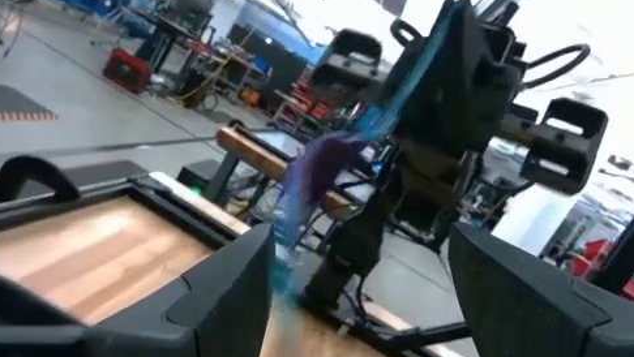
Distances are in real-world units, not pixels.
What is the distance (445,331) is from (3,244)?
0.605 m

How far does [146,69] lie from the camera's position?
4.903 metres

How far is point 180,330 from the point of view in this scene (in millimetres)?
57

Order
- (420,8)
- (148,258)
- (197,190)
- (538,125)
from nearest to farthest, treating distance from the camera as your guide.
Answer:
(538,125), (148,258), (197,190), (420,8)

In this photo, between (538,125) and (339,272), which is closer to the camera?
(538,125)

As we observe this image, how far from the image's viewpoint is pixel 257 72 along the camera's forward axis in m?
5.719

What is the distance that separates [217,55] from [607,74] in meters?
4.484

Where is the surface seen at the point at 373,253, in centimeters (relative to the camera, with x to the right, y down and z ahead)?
(8.8, 11.6, 65.5)

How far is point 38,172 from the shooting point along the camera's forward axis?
55.2 cm

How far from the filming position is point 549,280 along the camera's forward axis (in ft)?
0.238

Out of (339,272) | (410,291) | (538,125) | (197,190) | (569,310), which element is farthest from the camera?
(410,291)

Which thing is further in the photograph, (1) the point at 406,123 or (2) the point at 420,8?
(2) the point at 420,8

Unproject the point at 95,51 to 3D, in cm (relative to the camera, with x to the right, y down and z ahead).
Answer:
(-286.0, -164.9, 548.6)

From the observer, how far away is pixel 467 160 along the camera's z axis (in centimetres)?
27.6

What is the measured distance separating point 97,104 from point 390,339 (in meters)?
4.059

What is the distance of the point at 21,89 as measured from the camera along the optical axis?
131.62 inches

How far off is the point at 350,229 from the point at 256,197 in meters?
2.063

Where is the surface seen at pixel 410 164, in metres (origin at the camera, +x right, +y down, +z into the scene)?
(0.069, -0.010, 0.310)

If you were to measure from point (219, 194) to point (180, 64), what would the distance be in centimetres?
441.1

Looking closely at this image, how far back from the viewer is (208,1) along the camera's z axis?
5.543m

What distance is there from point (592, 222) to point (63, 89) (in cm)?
559.5

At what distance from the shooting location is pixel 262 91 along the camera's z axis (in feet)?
18.928

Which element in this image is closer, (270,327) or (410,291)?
(270,327)
